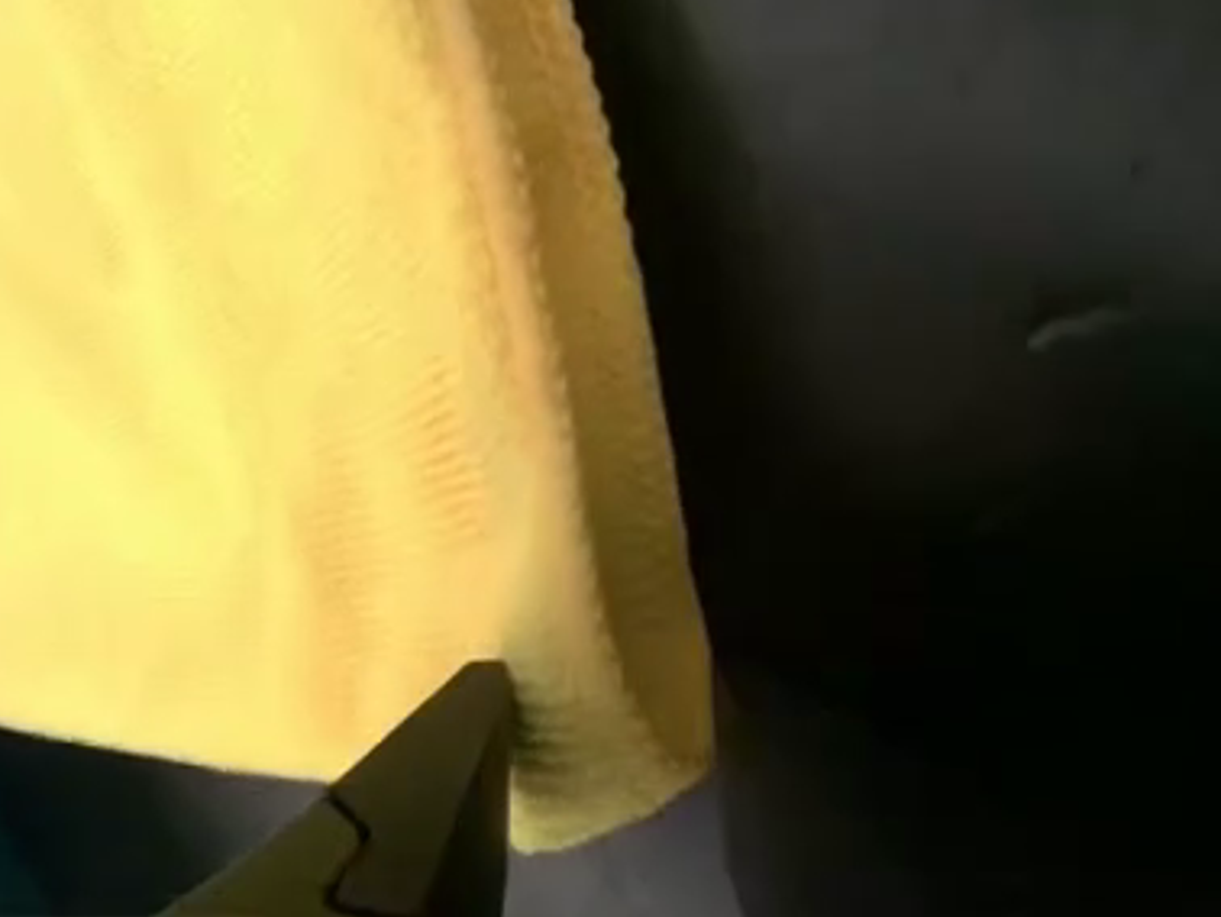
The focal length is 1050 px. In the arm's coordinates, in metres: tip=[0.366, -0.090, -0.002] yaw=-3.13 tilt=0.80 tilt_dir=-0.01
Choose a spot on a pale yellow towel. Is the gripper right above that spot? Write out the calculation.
Pale yellow towel: at (205, 340)
Spot straight below the gripper: (615, 715)
Gap right in the picture: about -0.074 m
Gap up in the picture: about 0.032 m
Picture right, in the arm's axes = (cos(yaw), sin(yaw)) = (cos(-3.13), sin(-3.13)) = (-1.000, -0.012)
Picture up, in the arm's axes = (-sin(yaw), cos(yaw)) = (0.012, -1.000)
Move = gap right * picture right + gap up * picture up = -0.074 * (-1.000, -0.012) + 0.032 * (0.012, -1.000) = (0.074, -0.031) m
New position = tip + move = (0.366, -0.090) + (0.074, -0.031) = (0.440, -0.121) m
Distance to move = sqrt(0.074^2 + (-0.031)^2) = 0.080 m
Lined up (within 0.02 m)? 0.080 >= 0.02, so no
